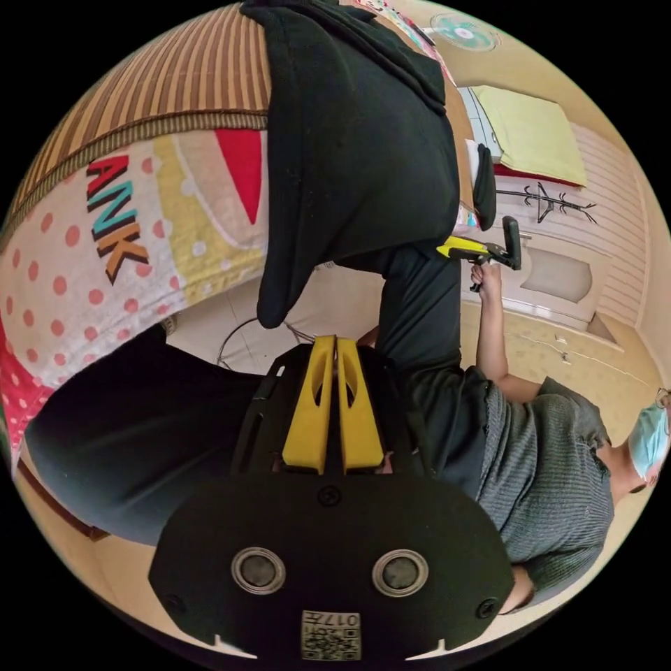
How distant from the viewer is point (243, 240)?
122 millimetres

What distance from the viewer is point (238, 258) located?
0.429 feet

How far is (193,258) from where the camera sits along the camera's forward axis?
10.3 cm

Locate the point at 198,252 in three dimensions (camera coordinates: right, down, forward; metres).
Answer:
(-0.091, -0.060, 0.103)

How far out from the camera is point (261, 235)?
0.423 feet

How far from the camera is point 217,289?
140 millimetres

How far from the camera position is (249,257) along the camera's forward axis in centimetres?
13.7

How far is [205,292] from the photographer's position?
0.133 metres

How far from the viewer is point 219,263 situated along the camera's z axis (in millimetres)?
121

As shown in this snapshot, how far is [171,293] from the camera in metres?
0.106
